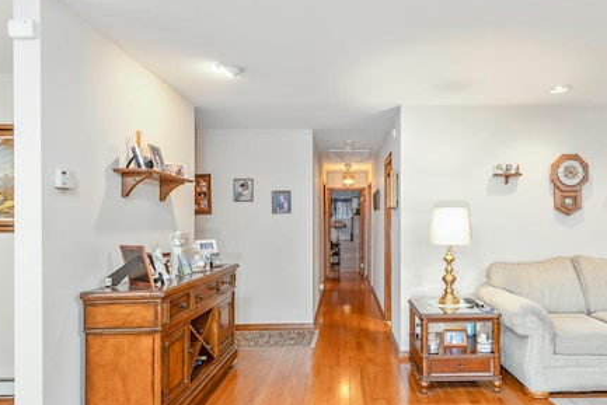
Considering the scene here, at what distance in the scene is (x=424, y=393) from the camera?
304 cm

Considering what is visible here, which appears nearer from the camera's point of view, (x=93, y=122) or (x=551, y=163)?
(x=93, y=122)

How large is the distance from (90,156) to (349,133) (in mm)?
3310

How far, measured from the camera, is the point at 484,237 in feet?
12.7

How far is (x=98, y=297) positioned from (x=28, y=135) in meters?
0.86

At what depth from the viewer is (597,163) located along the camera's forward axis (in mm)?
3784

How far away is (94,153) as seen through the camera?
268 cm

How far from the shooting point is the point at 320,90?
3667mm

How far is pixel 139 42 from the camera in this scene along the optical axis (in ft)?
9.43

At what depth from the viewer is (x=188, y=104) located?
414cm

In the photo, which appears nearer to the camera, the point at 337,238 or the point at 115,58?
the point at 115,58

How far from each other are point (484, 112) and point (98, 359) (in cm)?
358

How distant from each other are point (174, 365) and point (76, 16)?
2.01m

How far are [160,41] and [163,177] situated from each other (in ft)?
2.87

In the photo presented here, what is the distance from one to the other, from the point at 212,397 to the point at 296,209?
2.53 meters

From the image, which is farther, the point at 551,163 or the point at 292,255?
the point at 292,255

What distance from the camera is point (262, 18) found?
247cm

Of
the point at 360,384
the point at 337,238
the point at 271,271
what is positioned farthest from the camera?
the point at 337,238

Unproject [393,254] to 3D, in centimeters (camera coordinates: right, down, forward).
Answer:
(95, 55, 444)

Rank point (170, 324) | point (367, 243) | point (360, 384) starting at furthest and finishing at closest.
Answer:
1. point (367, 243)
2. point (360, 384)
3. point (170, 324)

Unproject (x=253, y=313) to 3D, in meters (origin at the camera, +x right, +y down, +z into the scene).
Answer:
(-0.58, 1.33, 5.22)

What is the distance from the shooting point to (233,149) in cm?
534

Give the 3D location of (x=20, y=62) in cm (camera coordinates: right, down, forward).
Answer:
(-131, -65, 227)
